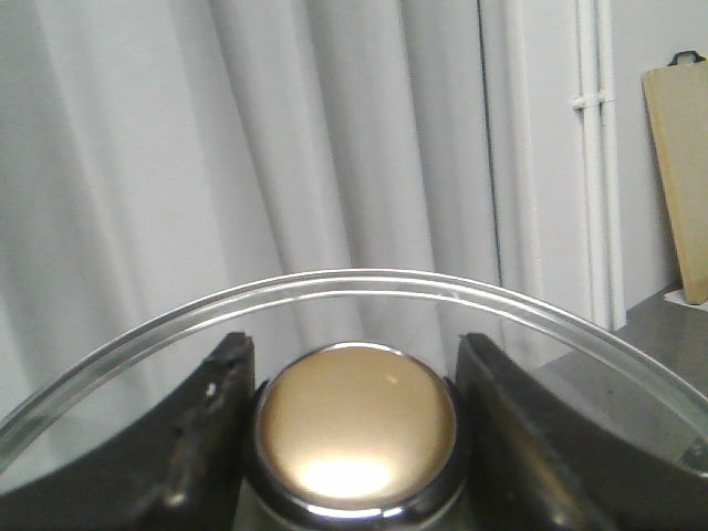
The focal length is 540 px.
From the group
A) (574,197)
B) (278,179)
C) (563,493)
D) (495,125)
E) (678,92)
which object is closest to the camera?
(563,493)

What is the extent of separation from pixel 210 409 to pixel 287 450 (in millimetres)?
15

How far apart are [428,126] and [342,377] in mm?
576

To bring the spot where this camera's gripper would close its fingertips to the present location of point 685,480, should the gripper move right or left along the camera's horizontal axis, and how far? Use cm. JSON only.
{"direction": "right", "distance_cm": 4.2}

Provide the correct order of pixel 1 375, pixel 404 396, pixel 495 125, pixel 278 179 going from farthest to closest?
pixel 495 125 > pixel 278 179 > pixel 1 375 > pixel 404 396

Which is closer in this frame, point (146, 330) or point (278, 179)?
point (146, 330)

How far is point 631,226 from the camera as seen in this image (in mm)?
903

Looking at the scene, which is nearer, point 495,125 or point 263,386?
point 263,386

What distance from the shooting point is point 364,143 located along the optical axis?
604 millimetres

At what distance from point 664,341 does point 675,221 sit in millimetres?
223

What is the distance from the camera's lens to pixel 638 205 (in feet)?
2.977

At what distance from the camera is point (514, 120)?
685 millimetres

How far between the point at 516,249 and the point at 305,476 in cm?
70.9

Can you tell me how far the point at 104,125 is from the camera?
0.438 m

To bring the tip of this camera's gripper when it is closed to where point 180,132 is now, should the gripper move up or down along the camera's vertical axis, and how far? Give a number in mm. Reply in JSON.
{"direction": "up", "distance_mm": 124}

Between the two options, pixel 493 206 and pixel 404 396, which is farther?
pixel 493 206

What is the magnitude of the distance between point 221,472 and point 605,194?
79.8cm

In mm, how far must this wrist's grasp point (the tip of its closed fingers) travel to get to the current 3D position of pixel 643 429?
96

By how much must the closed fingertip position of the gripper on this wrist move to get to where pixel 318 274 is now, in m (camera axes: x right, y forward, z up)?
(-0.016, 0.127, 0.019)

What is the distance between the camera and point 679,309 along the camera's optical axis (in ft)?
3.021

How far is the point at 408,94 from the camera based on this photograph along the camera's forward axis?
0.593m

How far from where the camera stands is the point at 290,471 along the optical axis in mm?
89

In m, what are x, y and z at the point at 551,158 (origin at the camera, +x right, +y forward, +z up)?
(0.264, 0.735, 0.113)

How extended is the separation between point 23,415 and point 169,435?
144mm

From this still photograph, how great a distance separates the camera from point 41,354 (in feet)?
1.412

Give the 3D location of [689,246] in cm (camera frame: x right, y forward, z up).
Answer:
(56.2, 92.4, -0.5)

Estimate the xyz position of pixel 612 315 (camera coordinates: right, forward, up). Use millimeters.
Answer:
(405, 864, -114)
